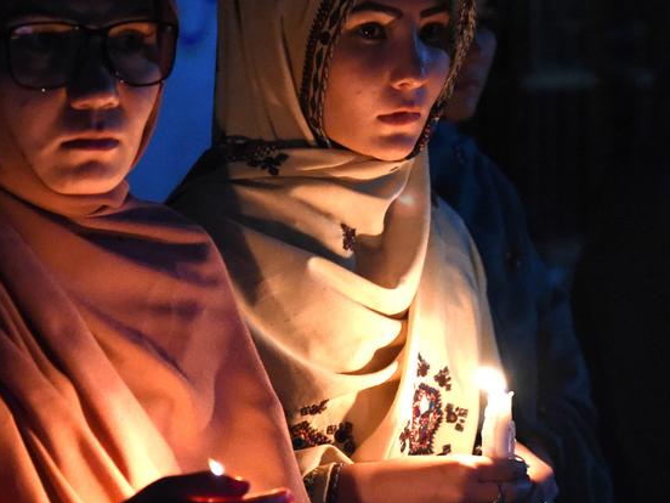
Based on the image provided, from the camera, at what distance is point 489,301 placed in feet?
8.25

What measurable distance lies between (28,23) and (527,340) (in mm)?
1221

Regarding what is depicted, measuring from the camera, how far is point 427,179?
221 centimetres

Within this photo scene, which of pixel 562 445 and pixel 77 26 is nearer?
pixel 77 26

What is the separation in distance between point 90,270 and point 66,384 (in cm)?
16

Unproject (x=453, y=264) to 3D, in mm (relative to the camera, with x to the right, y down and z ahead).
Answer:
(180, 19, 2230)

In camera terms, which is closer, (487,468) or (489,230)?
(487,468)

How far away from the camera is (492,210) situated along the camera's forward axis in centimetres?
264

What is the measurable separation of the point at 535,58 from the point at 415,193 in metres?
3.04

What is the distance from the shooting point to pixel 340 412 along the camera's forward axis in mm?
2060

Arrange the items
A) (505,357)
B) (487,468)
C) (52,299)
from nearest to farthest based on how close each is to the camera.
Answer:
(52,299) → (487,468) → (505,357)

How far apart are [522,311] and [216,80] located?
28.7 inches

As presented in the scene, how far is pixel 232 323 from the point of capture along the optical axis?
70.5 inches

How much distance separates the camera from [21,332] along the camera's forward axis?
1.56 metres

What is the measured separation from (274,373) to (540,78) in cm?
334

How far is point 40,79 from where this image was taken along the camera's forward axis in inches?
64.1

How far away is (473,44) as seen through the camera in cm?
260

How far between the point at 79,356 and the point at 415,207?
2.43 feet

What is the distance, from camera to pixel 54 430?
1.53 meters

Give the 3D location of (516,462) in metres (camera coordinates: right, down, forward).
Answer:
(0.23, 0.27, 1.90)

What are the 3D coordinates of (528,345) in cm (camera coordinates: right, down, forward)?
(34, 16, 255)

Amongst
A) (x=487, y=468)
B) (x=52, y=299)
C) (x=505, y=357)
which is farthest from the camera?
(x=505, y=357)

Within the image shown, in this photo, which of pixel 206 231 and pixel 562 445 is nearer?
pixel 206 231
